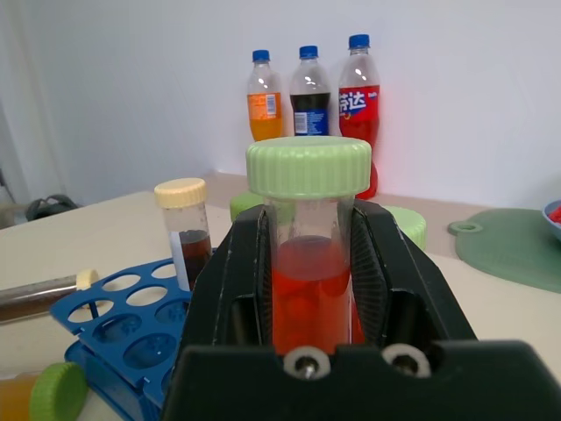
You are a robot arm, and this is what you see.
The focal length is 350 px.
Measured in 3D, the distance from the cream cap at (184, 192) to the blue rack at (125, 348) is 95 millimeters.
